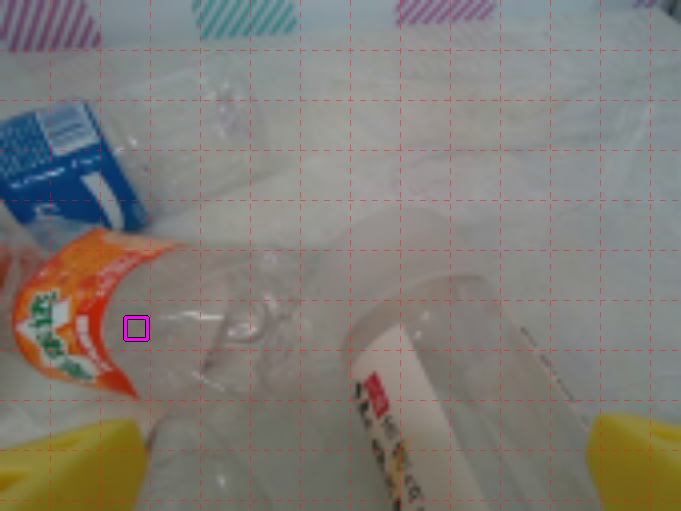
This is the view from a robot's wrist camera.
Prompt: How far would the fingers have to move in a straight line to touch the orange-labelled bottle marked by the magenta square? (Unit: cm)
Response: 8.4 cm.

